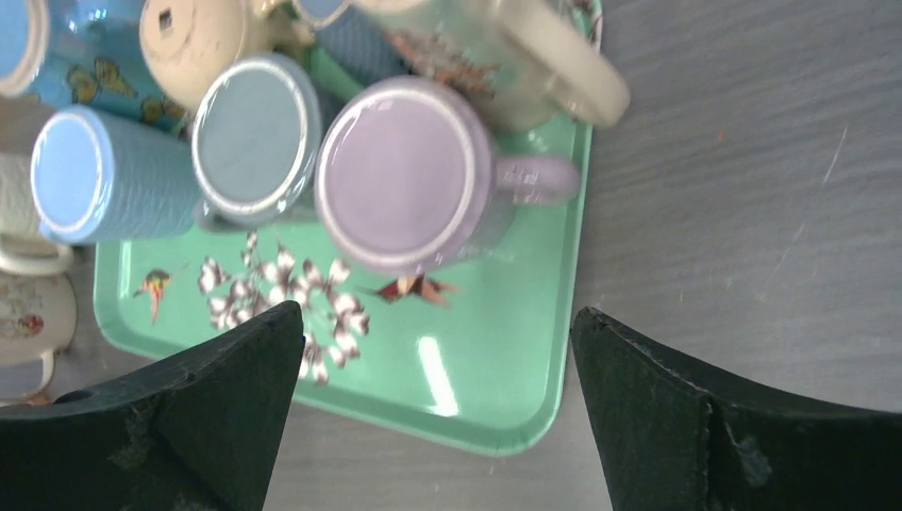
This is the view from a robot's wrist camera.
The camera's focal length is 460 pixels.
If the cream mug @ (201, 34) stays put, which way does the green tray @ (452, 378) go to reach it, right or left?
left

In image coordinates, must the cream mug @ (201, 34) move up or down to reach the green tray @ (452, 378)?
down

